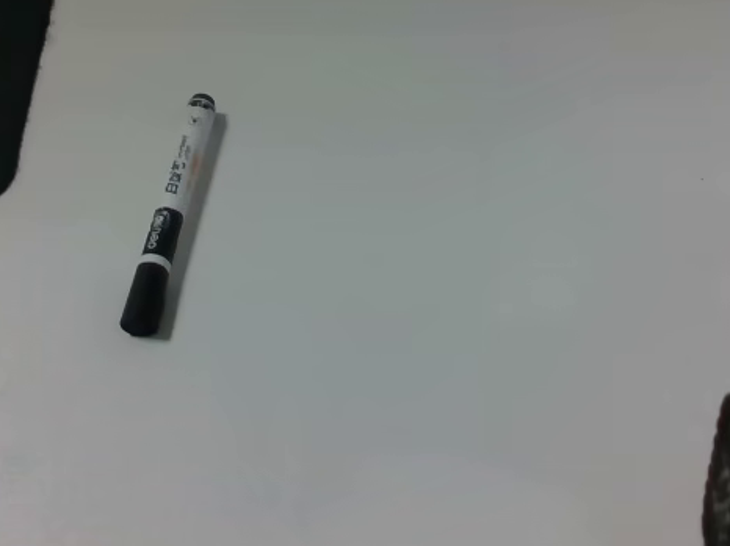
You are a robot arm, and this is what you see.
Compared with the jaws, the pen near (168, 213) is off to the left.
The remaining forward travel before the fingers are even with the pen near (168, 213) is 12.4in.
